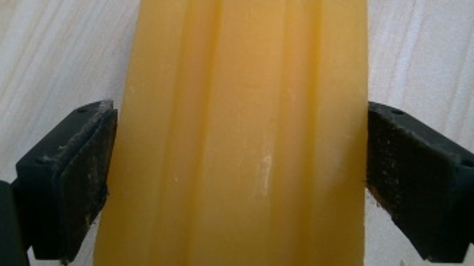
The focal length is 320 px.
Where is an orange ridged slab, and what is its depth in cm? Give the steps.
Position in the image: (247, 127)
Edges: (119, 121), (365, 125)
Size in pixels = √((365 − 119)² + (125 − 121)²) = 246 px
Actual size ≈ 6.1 cm
Depth = focal length × actual size ÷ size in pixels = 320 × 6.1 ÷ 246 = 7.9 cm
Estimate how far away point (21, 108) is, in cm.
12.4
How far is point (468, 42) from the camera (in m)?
0.13
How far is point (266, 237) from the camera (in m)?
0.07
